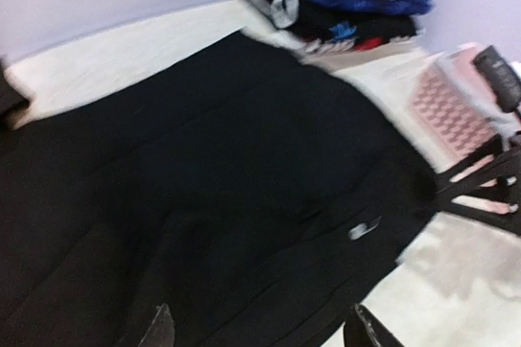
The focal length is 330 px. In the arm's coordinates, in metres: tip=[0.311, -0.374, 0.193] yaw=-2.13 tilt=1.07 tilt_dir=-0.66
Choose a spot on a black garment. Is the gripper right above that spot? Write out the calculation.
Black garment: pixel (320, 23)
Where the gripper would land: (217, 344)
Error right in the image ~ 0.107 m
Error up in the image ~ 0.376 m
Image right, in the arm's axes = (cos(yaw), sin(yaw)) = (cos(-2.13), sin(-2.13)) = (-0.531, -0.848)
Image up, in the arm's axes = (-sin(yaw), cos(yaw)) = (0.848, -0.531)
Move = error right * image right + error up * image up = 0.107 * (-0.531, -0.848) + 0.376 * (0.848, -0.531) = (0.262, -0.290) m
New position = tip + move = (0.311, -0.374) + (0.262, -0.290) = (0.573, -0.664) m
Distance to move = sqrt(0.262**2 + (-0.290)**2) = 0.391 m
Lined up (within 0.02 m)? 0.391 >= 0.02, so no
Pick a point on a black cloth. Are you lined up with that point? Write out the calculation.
Black cloth: pixel (205, 191)
Where the gripper would land: (217, 344)
Error right in the image ~ -0.019 m
Error up in the image ~ 0.147 m
Image right, in the arm's axes = (cos(yaw), sin(yaw)) = (cos(-2.13), sin(-2.13)) = (-0.531, -0.848)
Image up, in the arm's axes = (-sin(yaw), cos(yaw)) = (0.848, -0.531)
Move = error right * image right + error up * image up = -0.019 * (-0.531, -0.848) + 0.147 * (0.848, -0.531) = (0.135, -0.062) m
New position = tip + move = (0.311, -0.374) + (0.135, -0.062) = (0.446, -0.436) m
Distance to move = sqrt(0.135**2 + (-0.062)**2) = 0.149 m
Lined up (within 0.02 m)? 0.149 >= 0.02, so no
